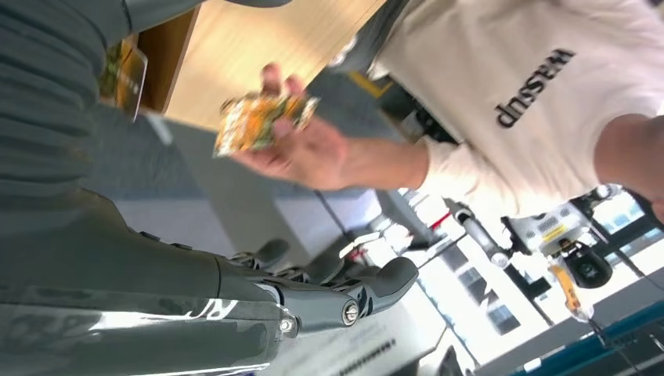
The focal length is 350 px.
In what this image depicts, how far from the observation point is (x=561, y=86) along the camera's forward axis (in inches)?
23.04

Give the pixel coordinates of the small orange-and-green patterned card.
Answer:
[261, 118]

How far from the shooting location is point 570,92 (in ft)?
1.91

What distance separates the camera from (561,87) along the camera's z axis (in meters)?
0.58

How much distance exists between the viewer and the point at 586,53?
0.57 m
